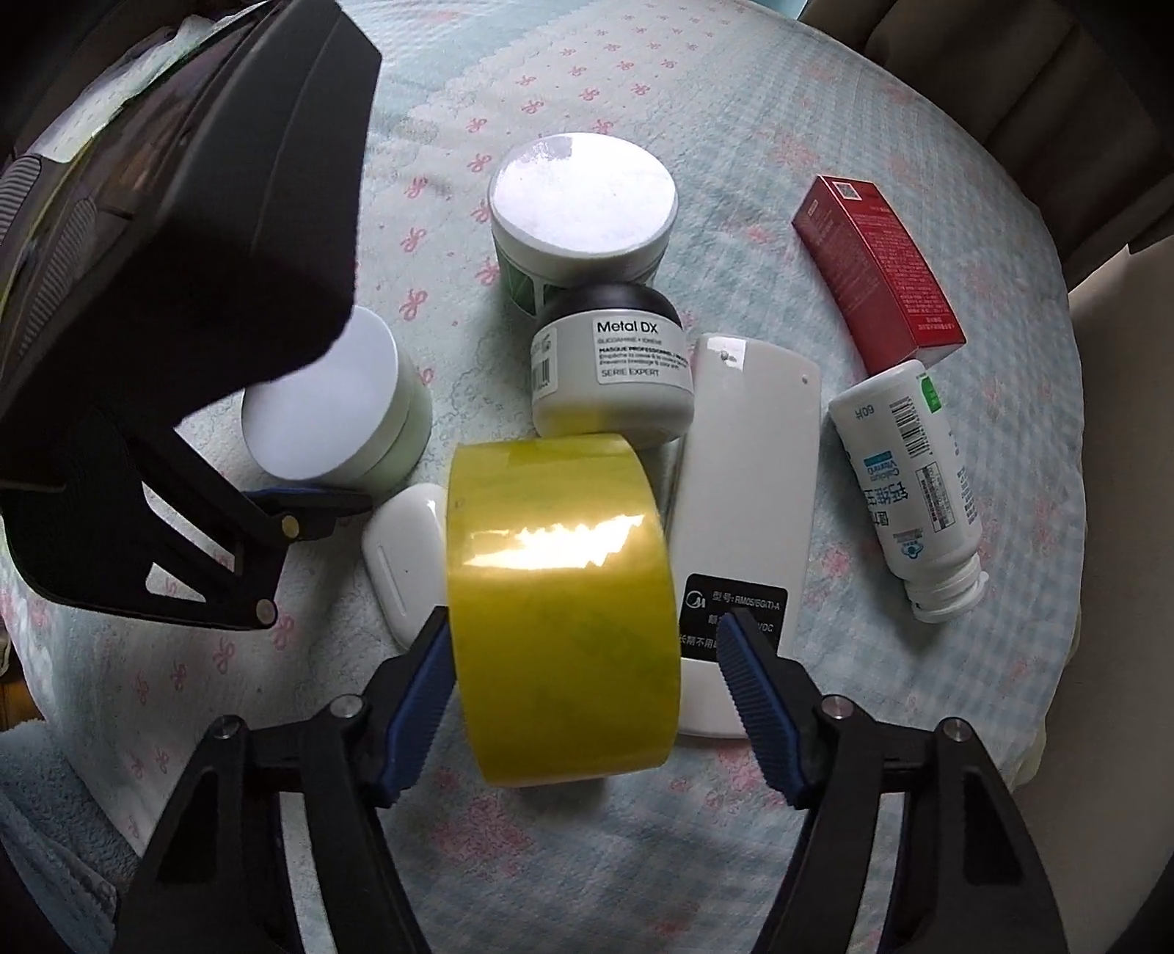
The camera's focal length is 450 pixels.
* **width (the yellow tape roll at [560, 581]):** 4.3 centimeters
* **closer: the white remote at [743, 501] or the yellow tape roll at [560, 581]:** the yellow tape roll
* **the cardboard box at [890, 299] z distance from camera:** 15.4 centimeters
